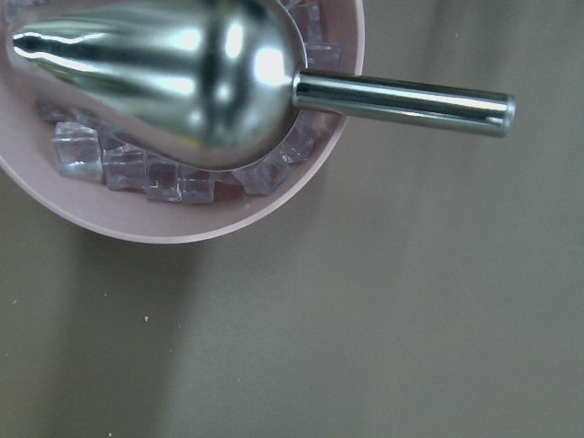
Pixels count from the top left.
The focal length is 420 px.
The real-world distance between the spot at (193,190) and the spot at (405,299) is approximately 176 millimeters.
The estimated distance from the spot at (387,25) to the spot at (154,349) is 293 millimeters.
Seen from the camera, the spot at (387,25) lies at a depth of 297 millimeters.
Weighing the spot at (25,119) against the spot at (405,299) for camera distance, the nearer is the spot at (25,119).
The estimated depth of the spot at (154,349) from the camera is 322 millimeters.
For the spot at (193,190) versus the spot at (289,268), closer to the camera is the spot at (193,190).
